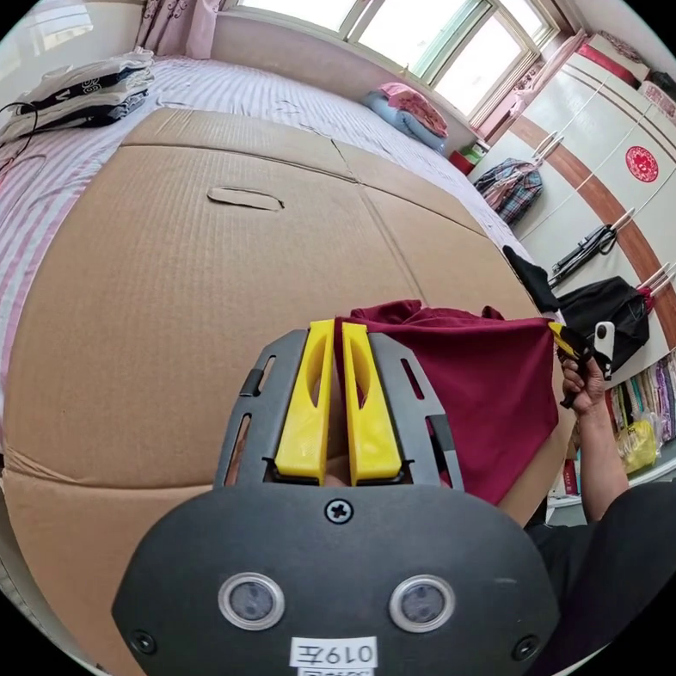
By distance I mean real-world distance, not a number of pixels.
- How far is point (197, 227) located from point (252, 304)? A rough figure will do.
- About 0.18 m
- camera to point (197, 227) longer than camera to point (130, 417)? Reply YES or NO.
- YES
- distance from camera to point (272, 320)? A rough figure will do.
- About 0.32 m
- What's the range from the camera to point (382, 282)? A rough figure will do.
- About 0.47 m
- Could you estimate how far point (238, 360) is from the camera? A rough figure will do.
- About 0.28 m
